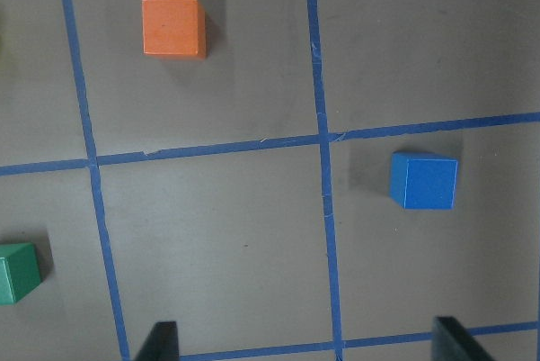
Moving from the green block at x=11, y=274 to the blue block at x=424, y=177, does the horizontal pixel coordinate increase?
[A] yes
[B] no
[A] yes
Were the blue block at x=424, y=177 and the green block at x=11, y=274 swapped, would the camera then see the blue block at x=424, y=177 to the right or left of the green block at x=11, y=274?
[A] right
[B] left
[B] left
